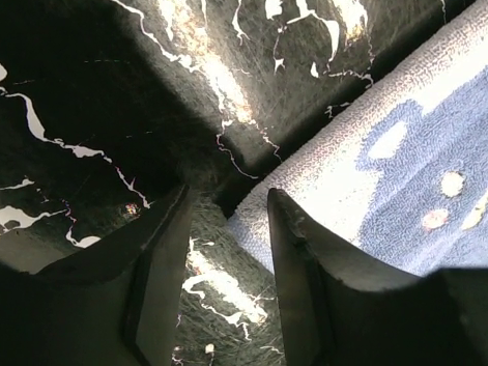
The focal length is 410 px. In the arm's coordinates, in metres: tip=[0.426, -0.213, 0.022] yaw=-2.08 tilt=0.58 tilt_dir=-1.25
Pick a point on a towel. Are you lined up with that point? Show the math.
Towel: at (436, 173)
Going straight down, the gripper lands at: (217, 186)
Offset right in the picture: about 0.108 m
Offset up in the picture: about -0.012 m, ignoring height (the point only appears above the landing spot because of the viewpoint)
Picture right, in the arm's axes = (cos(yaw), sin(yaw)) = (cos(-2.08), sin(-2.08)) = (-0.487, -0.873)
Picture up, in the arm's axes = (-sin(yaw), cos(yaw)) = (0.873, -0.487)
Move = offset right * picture right + offset up * picture up = 0.108 * (-0.487, -0.873) + (-0.012) * (0.873, -0.487) = (-0.063, -0.088) m
Goal = tip + move = (0.426, -0.213) + (-0.063, -0.088) = (0.363, -0.301) m
Length of the move = sqrt((-0.063)^2 + (-0.088)^2) = 0.108 m
Lined up (within 0.02 m)? 0.108 >= 0.02, so no
